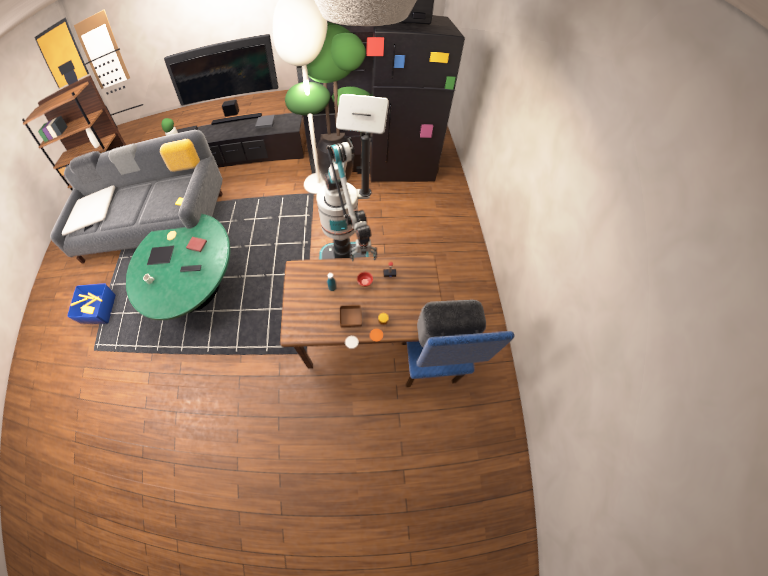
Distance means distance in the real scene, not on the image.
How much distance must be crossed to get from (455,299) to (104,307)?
3.721 meters

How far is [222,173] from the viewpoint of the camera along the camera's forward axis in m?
3.887

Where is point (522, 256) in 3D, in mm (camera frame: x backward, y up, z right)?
(-2663, 265, 1165)

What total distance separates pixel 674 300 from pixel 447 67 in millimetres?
2602

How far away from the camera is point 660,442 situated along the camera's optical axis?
43.46 inches

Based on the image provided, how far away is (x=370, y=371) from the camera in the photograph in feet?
9.191

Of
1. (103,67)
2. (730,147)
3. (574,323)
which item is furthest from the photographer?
(103,67)

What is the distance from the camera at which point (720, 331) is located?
0.838m

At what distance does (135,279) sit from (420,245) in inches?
113.54

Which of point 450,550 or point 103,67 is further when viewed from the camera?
point 103,67

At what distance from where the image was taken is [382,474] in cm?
239.4

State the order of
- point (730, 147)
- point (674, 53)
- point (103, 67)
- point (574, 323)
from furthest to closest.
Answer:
point (103, 67)
point (574, 323)
point (674, 53)
point (730, 147)

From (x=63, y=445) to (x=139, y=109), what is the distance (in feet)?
18.756

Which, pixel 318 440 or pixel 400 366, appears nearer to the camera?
pixel 318 440

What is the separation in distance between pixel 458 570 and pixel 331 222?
292.7 cm

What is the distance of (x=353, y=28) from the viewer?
2303mm

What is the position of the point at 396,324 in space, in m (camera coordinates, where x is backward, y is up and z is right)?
(-2.189, -0.238, 0.082)

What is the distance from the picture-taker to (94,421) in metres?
2.323

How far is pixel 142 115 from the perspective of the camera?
184.13 inches

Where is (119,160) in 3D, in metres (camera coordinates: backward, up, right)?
(-2.762, 1.426, -2.959)

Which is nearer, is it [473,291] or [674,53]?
[674,53]

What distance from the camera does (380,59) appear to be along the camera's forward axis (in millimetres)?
2462

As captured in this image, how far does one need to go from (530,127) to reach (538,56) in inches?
23.08
